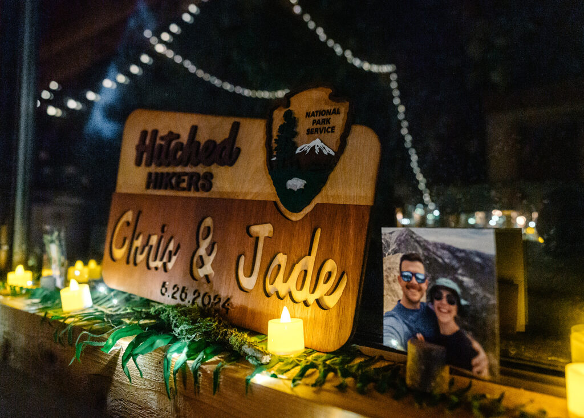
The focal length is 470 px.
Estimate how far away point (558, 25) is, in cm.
47.9
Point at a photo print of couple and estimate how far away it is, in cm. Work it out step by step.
Position in the image: (443, 293)
Endpoints: (409, 228), (485, 376)
Size in the image = sqrt((485 - 409)^2 + (376 - 228)^2) = 166 px
True size: about 14.1 cm
Distance from the camera = focal length * true size / size in the image = 470 * 14.1 / 166 = 39.9 cm
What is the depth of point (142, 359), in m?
0.487
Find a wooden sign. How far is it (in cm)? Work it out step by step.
Position in the image: (243, 214)
Endpoints: (112, 207), (366, 221)
Size in the image = sqrt((366 - 112)^2 + (221 - 207)^2) = 254 px
True size: about 29.0 cm
Distance from the camera = focal length * true size / size in the image = 470 * 29.0 / 254 = 53.7 cm
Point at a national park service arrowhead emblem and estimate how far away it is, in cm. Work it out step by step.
Position in the image: (305, 147)
Endpoints: (286, 216), (323, 87)
Size in the image = sqrt((323 - 286)^2 + (216 - 87)^2) = 134 px
True size: about 14.4 cm
Distance from the camera = focal length * true size / size in the image = 470 * 14.4 / 134 = 50.5 cm
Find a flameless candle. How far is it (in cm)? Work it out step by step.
Position in the image: (286, 335)
Endpoints: (285, 354), (286, 308)
Size in the image = sqrt((286 - 285)^2 + (354 - 308)^2) = 46 px
True size: about 4.4 cm
Distance from the camera = focal length * true size / size in the image = 470 * 4.4 / 46 = 45.0 cm
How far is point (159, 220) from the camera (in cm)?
62.7
